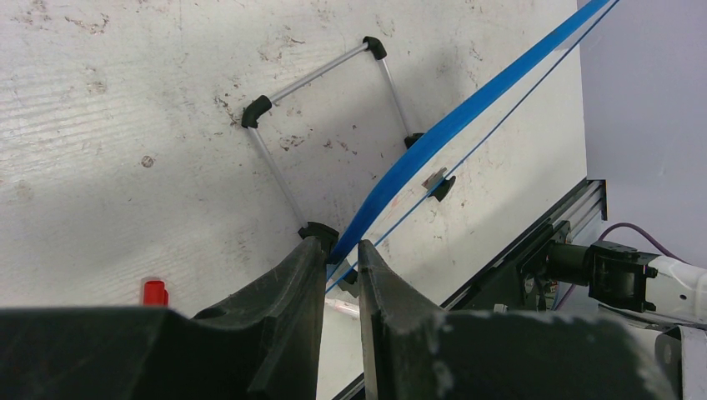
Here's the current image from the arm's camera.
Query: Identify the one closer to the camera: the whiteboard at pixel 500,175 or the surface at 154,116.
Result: The surface at 154,116.
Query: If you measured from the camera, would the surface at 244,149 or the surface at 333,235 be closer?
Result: The surface at 244,149.
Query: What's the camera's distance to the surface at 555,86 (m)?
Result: 0.591 m.
